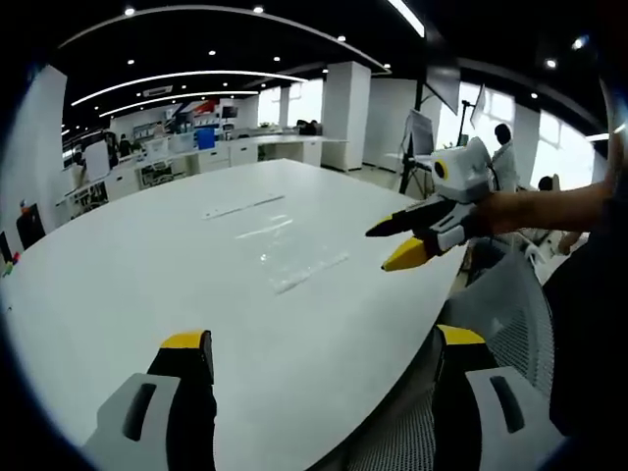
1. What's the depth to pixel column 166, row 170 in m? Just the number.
3.52
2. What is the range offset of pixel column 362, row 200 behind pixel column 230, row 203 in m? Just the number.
0.10
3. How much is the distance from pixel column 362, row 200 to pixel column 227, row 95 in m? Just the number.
7.74
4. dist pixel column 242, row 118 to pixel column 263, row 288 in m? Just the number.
7.76
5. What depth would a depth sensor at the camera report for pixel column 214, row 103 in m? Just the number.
5.45
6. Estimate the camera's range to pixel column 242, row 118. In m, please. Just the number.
6.21
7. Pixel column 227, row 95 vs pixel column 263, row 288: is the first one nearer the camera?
no
